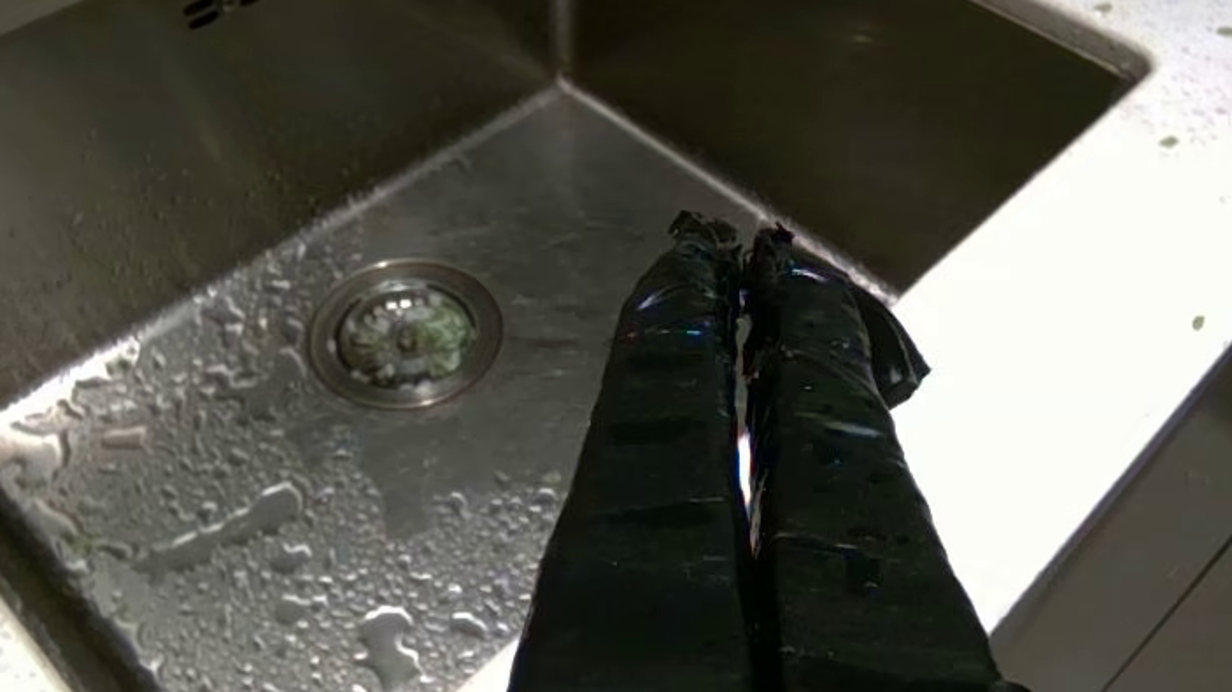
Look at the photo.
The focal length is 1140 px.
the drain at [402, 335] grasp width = 4.5 inches
